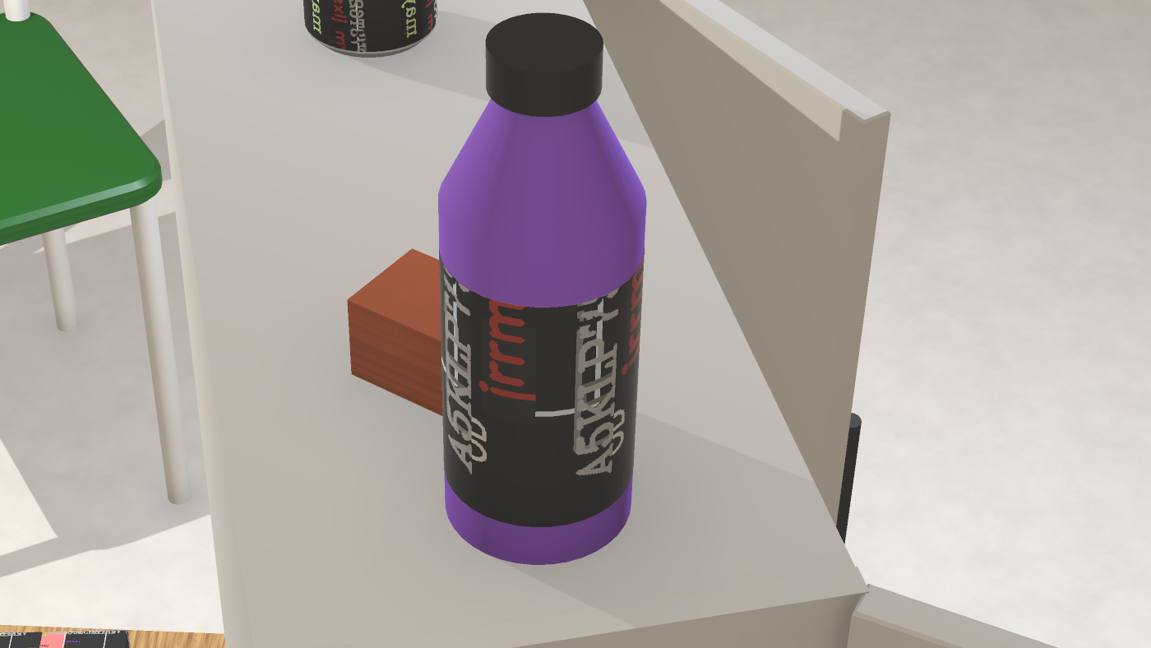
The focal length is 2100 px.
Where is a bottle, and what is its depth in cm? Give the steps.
Pixel: (540, 303)
Opposite edges: (440, 288), (642, 288)
Size in pixels = 642 - 440 = 202 px
True size ≈ 5.5 cm
Distance from the camera = focal length × true size / size in pixels = 2100 × 5.5 / 202 = 57.2 cm
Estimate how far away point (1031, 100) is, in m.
3.242
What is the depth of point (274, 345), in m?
0.686
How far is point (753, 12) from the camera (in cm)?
344.1
